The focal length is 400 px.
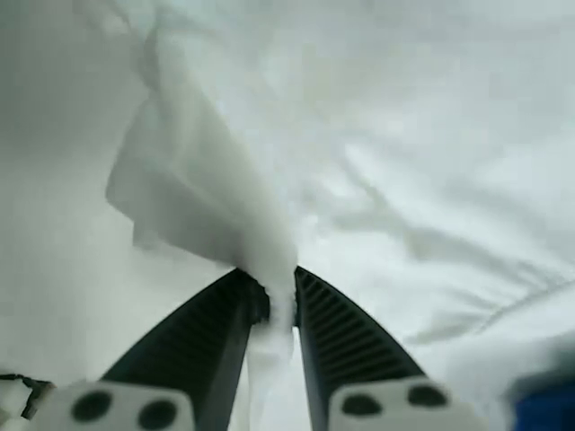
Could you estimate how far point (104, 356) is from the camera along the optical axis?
0.20m

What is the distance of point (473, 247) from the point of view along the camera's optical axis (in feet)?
0.55

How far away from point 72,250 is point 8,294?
4.4 cm

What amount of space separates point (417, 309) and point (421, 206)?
5.1cm

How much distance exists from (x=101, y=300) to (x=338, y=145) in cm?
13.0

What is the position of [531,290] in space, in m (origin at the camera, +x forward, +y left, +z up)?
(0.176, -0.101, -0.032)

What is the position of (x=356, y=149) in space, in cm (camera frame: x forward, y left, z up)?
(15.2, -2.2, 2.5)

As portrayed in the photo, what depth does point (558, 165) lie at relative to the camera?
152 millimetres

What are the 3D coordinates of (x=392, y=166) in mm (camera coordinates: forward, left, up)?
(154, -36, 19)

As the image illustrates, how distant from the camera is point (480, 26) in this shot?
0.437ft

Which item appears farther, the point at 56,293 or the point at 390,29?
the point at 56,293

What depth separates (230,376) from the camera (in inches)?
3.86

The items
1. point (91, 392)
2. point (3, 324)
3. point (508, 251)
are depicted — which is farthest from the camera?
point (3, 324)

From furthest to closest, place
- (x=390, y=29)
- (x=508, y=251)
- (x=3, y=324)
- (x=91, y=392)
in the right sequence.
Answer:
(x=3, y=324), (x=508, y=251), (x=390, y=29), (x=91, y=392)

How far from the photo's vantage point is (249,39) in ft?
0.45

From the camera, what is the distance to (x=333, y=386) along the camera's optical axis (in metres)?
0.08

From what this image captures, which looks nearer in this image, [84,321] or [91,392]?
[91,392]

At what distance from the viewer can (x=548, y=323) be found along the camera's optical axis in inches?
7.19

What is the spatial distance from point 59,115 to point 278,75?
8.4 centimetres

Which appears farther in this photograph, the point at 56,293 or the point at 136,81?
the point at 56,293

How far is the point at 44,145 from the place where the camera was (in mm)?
157

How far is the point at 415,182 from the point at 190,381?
0.362 feet

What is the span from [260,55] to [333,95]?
2.9 centimetres
